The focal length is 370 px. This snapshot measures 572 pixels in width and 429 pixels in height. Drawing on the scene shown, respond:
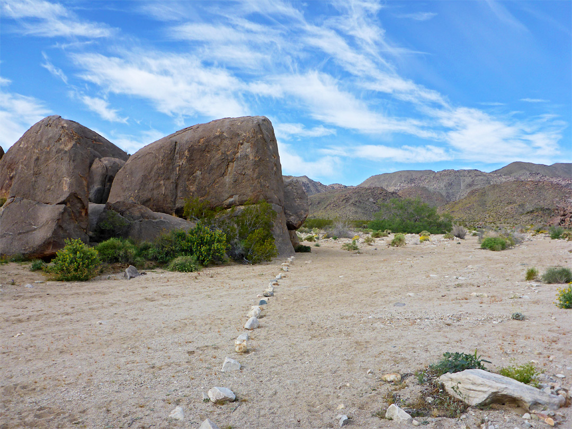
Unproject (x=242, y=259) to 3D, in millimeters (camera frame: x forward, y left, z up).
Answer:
(14461, 1697, -1759)

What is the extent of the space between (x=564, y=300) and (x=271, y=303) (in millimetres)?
4941

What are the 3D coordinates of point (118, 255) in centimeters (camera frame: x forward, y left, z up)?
(1175, 527, -130)

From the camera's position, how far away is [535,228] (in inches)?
1167

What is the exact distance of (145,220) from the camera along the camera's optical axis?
560 inches

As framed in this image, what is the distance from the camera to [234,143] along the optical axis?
16.9 meters

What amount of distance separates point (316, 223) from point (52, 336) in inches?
1150

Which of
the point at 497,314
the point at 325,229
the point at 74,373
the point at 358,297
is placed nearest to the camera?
the point at 74,373

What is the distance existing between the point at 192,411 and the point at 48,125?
46.2 feet

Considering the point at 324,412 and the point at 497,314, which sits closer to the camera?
the point at 324,412

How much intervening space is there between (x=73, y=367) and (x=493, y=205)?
62.0 meters

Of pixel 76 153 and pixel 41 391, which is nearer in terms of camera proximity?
pixel 41 391

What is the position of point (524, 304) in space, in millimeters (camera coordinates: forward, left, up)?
(6340, -4062, -1538)

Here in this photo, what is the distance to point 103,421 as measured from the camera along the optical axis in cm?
299

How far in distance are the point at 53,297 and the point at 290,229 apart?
12.5 meters

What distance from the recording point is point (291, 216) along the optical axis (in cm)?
1866

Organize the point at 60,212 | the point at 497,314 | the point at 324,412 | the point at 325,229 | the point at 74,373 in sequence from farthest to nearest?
the point at 325,229
the point at 60,212
the point at 497,314
the point at 74,373
the point at 324,412

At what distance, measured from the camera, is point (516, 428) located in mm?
2756

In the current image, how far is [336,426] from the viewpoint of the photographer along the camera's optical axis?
296cm

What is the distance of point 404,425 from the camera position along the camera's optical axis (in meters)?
2.94

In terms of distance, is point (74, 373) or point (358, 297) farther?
point (358, 297)

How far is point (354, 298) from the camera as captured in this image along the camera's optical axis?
24.4ft

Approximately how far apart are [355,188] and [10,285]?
66442mm
